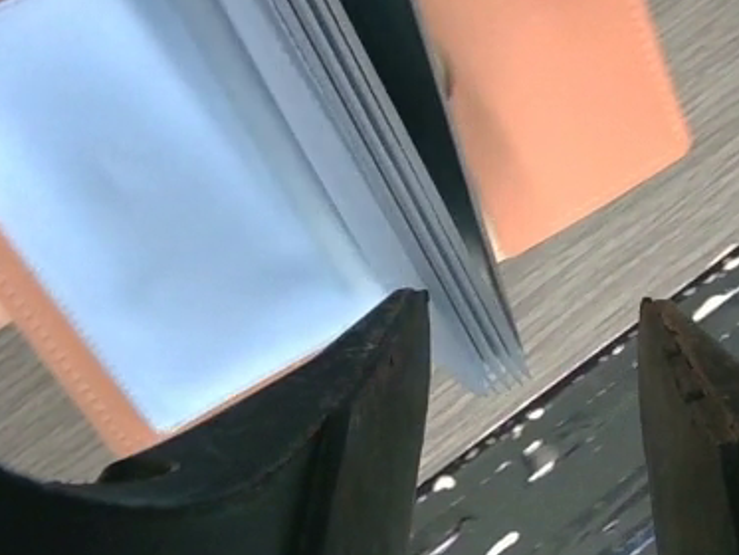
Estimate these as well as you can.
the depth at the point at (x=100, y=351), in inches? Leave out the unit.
8.3
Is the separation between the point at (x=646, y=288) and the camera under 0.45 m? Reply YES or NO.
YES
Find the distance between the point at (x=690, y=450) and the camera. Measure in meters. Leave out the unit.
0.090
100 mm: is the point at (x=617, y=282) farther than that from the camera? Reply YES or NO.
YES
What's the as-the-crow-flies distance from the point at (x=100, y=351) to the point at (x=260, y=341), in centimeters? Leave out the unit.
3.5
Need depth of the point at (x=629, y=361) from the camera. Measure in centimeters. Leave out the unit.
23.5
